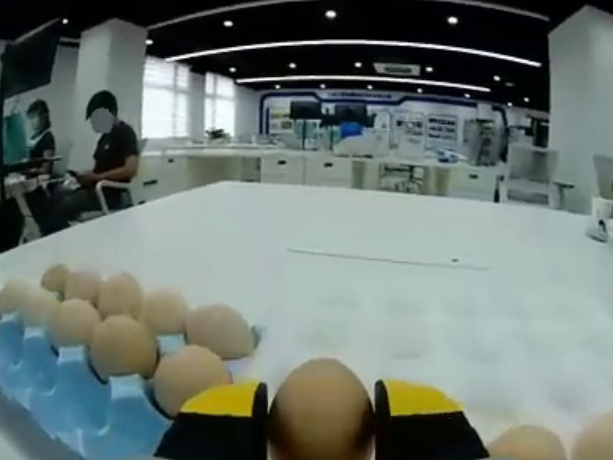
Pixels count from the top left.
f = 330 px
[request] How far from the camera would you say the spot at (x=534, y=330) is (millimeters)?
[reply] 251 millimeters.
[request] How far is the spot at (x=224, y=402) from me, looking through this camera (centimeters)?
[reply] 8.5 centimeters.
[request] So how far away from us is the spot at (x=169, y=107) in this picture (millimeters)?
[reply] 5413 millimeters.
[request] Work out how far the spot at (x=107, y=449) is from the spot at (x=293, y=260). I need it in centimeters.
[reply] 34.0 centimeters.
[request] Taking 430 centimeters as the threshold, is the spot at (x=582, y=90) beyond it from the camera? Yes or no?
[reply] No.
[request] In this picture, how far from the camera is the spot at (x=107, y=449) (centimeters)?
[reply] 10.7 centimeters.
